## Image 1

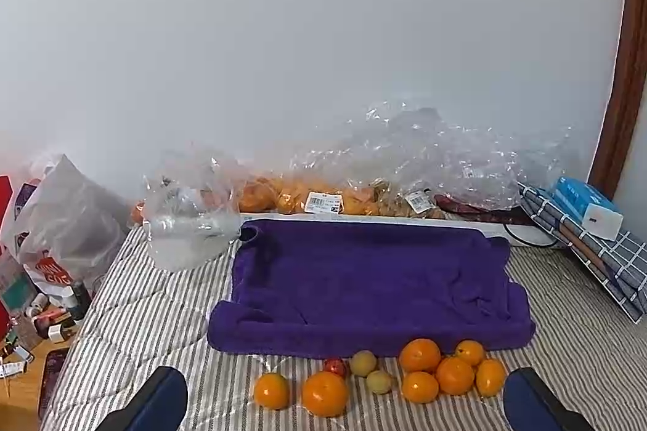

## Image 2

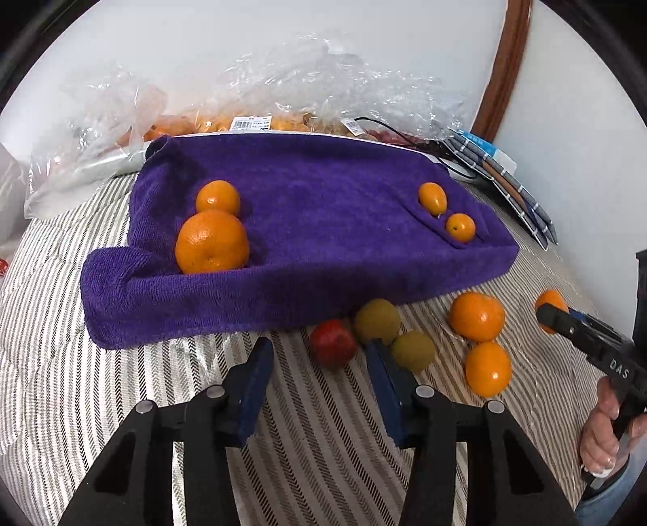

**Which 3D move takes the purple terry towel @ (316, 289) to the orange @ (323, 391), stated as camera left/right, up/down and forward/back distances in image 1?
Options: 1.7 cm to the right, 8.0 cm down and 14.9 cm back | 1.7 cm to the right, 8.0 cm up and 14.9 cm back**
1.7 cm to the right, 8.0 cm down and 14.9 cm back

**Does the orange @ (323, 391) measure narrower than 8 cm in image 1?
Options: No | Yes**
Yes

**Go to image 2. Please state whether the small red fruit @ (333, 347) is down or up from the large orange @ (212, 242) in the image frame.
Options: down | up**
down

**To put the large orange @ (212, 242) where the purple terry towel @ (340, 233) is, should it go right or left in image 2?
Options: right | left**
right

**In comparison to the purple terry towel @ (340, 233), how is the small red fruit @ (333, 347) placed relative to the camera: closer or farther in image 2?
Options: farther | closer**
closer

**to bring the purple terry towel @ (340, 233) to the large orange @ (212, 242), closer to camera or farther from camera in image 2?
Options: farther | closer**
closer

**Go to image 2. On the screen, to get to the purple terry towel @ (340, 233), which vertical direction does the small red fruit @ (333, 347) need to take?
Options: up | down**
up

